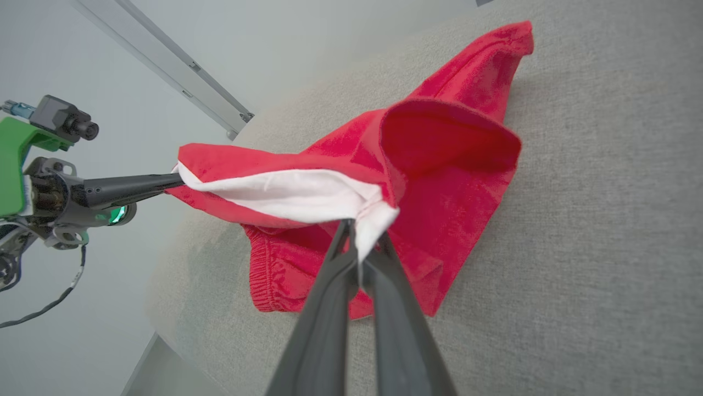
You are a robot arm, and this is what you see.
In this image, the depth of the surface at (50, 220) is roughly 214 millimetres.
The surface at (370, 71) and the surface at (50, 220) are 375 millimetres apart.
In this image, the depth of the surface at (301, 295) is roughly 194 millimetres.
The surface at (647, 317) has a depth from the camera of 107 millimetres.
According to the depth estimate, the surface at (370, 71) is 375 millimetres from the camera.
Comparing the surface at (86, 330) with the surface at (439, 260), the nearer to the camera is the surface at (439, 260).
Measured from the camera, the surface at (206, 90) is 1113 millimetres away.
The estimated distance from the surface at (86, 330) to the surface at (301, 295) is 1166 millimetres.
